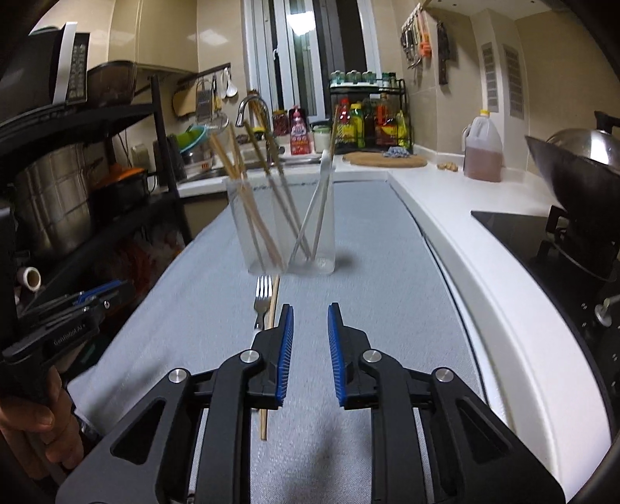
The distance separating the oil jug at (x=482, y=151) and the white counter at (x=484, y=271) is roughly 595 millimetres.
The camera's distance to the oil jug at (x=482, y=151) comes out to 563 millimetres.
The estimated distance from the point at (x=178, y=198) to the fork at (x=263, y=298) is 755 millimetres.
